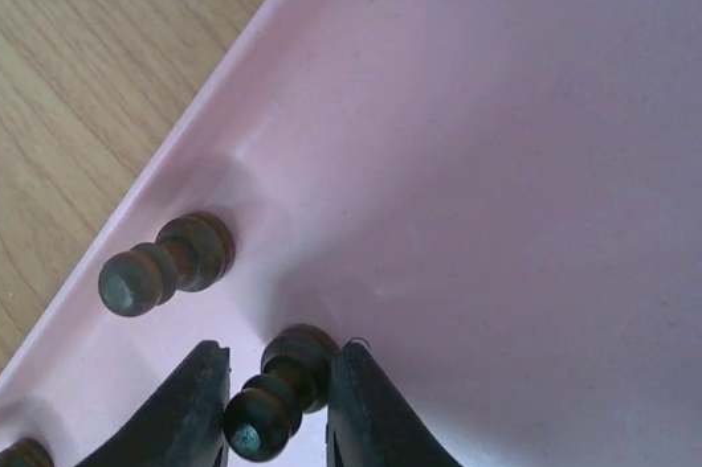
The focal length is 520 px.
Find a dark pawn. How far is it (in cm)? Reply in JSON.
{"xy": [261, 420], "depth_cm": 8.4}
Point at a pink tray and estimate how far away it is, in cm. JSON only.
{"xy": [444, 138], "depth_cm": 8.7}
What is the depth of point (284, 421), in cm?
8.4
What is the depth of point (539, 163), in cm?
8.1
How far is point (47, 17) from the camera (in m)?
0.125
